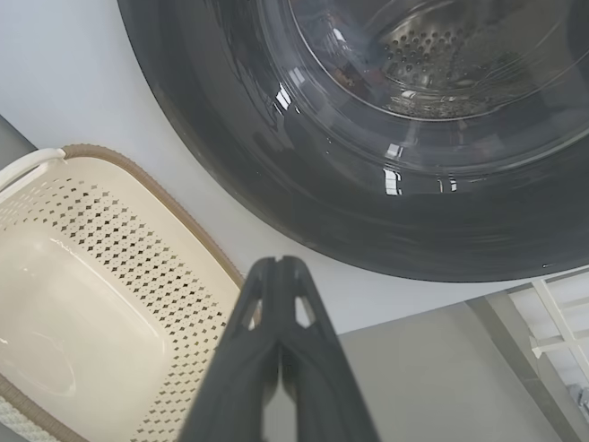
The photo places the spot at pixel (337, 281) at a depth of 504 mm.
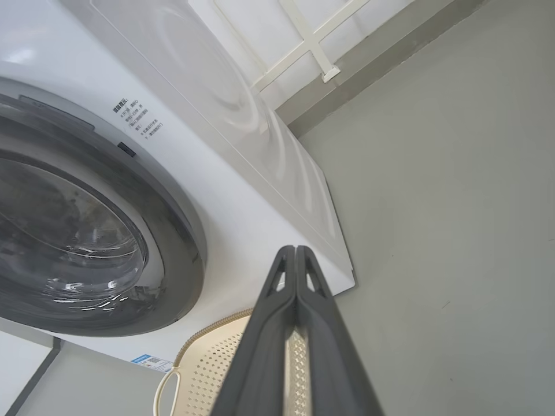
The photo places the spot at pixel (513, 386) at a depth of 313 mm.
